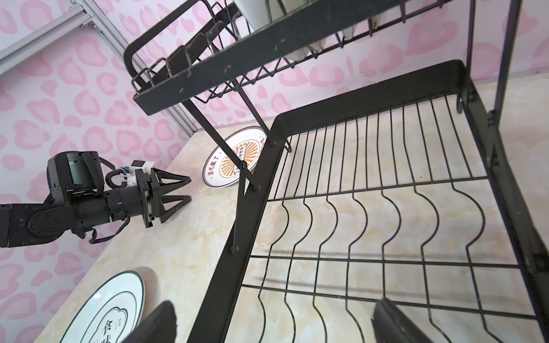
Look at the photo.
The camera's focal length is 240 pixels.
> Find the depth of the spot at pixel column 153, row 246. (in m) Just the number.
0.497
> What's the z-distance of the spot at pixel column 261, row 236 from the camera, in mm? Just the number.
367
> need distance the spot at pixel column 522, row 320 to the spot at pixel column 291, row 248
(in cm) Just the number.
22.1
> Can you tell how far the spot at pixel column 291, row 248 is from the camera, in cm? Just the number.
32.1
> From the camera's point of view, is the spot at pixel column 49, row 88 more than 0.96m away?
No.
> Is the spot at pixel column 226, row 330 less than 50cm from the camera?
Yes.
